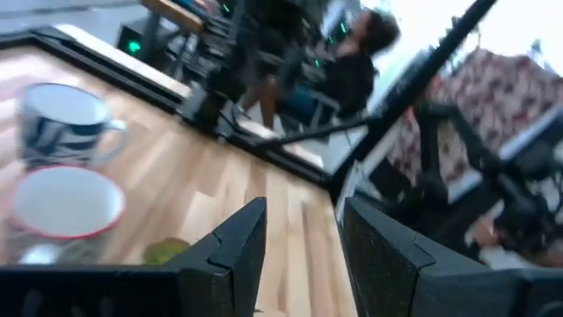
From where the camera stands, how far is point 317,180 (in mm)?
737

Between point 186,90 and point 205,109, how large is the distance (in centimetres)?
14.8

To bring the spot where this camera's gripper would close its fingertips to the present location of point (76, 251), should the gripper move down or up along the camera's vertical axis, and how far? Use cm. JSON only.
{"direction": "down", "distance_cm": 5.4}

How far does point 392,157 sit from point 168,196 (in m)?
2.762

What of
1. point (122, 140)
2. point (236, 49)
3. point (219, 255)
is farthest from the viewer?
point (122, 140)

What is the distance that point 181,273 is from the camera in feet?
0.117

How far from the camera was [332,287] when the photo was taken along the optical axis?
48.4 cm

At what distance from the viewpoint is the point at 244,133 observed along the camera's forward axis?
70.1cm

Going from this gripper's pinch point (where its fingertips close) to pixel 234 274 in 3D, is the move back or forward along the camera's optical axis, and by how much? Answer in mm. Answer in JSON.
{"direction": "back", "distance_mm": 53}

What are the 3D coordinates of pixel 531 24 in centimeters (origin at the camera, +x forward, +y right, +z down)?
(214.3, 188.5, -103.9)

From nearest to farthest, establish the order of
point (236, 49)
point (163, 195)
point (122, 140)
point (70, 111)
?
point (70, 111), point (236, 49), point (163, 195), point (122, 140)

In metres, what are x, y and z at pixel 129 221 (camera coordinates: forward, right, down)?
(0.377, -0.205, 0.080)

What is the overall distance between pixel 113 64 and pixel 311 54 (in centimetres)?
49.7

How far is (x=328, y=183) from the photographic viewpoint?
73.9 cm

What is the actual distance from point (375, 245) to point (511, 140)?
2525mm

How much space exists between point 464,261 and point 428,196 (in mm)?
764

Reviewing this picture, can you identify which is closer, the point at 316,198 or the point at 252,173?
the point at 252,173

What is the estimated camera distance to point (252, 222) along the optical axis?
0.267ft

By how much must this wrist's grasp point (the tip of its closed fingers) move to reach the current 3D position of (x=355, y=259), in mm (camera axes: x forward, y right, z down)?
(-17, 13, 13)

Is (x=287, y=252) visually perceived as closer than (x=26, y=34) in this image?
Yes

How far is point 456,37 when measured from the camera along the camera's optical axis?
56.6 centimetres

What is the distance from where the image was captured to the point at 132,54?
1.899m

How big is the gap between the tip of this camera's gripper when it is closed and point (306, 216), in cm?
51.3

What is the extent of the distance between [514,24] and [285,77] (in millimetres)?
2824

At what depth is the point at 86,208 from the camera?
25.2cm

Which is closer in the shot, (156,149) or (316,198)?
(156,149)

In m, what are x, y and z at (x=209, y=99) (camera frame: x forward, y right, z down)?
(0.623, -0.161, -0.134)
